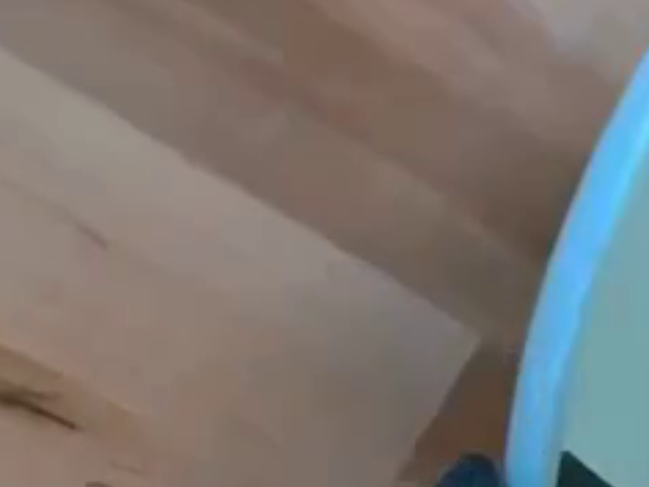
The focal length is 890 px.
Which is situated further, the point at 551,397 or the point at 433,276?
the point at 433,276

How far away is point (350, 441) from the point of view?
6.57 inches

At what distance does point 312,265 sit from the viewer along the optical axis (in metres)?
0.163

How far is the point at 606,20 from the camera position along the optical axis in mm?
162

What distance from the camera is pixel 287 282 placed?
163 millimetres

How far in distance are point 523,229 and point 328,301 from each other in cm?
3.9

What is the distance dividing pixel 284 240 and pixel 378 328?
0.92 inches

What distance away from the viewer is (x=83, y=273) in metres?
0.161

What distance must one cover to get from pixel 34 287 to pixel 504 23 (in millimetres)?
94

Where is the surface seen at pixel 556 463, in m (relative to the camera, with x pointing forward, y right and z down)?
(0.091, 0.025, 0.023)

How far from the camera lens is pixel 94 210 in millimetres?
160

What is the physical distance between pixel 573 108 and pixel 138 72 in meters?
0.077

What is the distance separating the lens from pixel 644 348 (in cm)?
12.2

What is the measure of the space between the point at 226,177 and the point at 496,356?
0.059 meters

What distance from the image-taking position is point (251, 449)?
16.6 cm

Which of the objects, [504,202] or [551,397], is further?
[504,202]

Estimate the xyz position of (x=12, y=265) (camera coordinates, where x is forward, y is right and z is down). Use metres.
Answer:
(0.160, -0.053, 0.004)

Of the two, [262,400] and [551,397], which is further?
[262,400]

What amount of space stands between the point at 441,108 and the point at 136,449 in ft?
0.272

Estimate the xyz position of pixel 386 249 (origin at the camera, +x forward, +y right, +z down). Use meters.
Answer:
(0.164, 0.012, 0.001)

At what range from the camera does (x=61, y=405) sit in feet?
0.536
